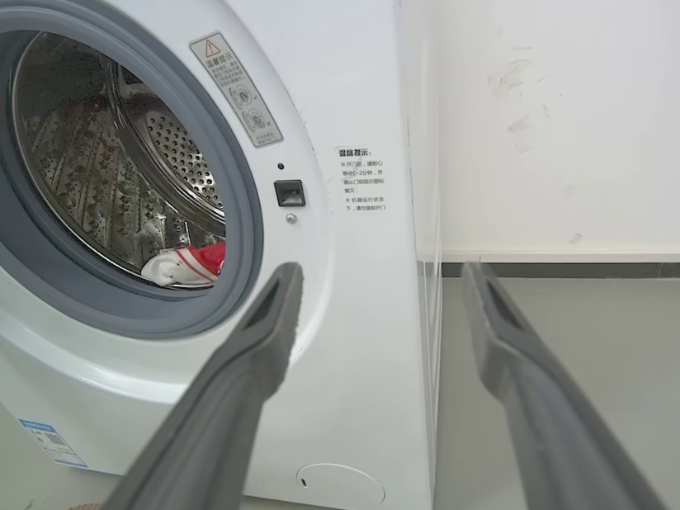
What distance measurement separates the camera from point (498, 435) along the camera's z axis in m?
0.63

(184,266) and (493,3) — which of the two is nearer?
(184,266)

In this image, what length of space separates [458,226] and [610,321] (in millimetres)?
379

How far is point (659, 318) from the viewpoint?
763 mm

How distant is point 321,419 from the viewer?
0.45 meters

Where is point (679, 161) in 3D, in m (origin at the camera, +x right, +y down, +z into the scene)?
(0.667, -0.185, 0.724)

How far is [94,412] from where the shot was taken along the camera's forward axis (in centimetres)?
55.7

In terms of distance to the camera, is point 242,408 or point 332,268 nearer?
point 242,408

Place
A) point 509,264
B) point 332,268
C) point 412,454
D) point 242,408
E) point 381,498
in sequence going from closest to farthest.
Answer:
point 242,408, point 332,268, point 412,454, point 381,498, point 509,264

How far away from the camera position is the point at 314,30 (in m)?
0.24

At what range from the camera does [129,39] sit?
0.29m

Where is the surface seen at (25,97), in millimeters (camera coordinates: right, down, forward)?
(-363, -181, 481)

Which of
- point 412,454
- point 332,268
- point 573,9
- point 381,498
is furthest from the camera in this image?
point 573,9

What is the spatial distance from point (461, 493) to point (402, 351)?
1.137 ft

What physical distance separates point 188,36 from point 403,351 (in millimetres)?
300

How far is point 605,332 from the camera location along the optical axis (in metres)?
0.76

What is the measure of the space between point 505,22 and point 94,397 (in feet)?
2.88

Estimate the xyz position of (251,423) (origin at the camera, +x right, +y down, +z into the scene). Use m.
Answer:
(-0.016, 0.031, 0.076)

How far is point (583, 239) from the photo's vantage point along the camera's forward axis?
34.09 inches

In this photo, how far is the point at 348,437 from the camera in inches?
17.91

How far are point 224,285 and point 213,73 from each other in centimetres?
19.1

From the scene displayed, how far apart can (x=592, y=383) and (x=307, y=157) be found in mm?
663

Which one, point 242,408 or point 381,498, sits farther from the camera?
point 381,498
